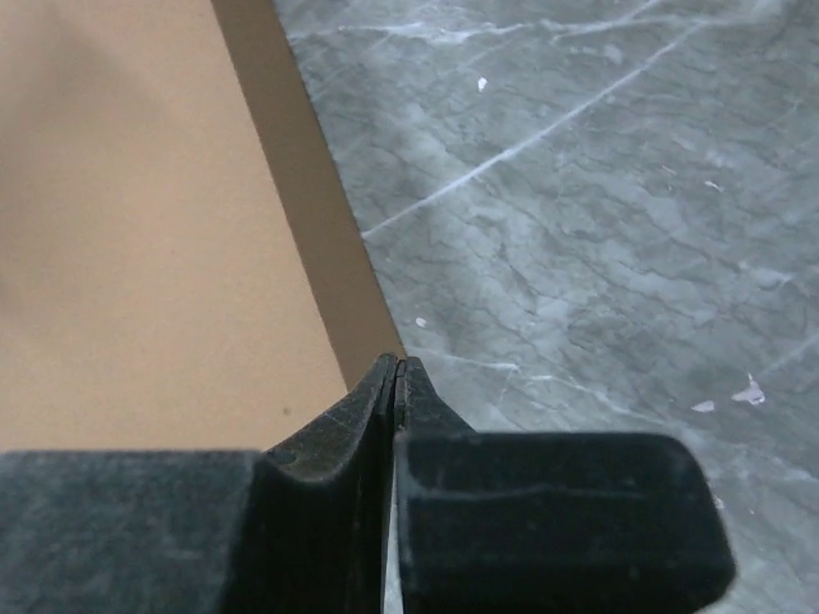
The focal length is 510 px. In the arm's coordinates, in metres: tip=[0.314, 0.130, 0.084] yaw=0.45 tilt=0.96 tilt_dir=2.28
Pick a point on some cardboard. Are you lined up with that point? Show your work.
Cardboard: at (192, 303)
Where the gripper would land, going straight down: (471, 346)
Gap right in the picture: about -0.094 m
Gap up in the picture: about 0.018 m
Picture right, in the arm's axes = (cos(yaw), sin(yaw)) = (cos(0.45), sin(0.45)) = (0.900, 0.435)
Picture up, in the arm's axes = (-sin(yaw), cos(yaw)) = (-0.435, 0.900)
Move = gap right * picture right + gap up * picture up = -0.094 * (0.900, 0.435) + 0.018 * (-0.435, 0.900) = (-0.092, -0.025) m
Target = tip + move = (0.314, 0.130) + (-0.092, -0.025) = (0.222, 0.105) m
Distance to move = sqrt((-0.092)^2 + (-0.025)^2) = 0.095 m
Lined up (within 0.02 m)? 0.095 >= 0.02, so no
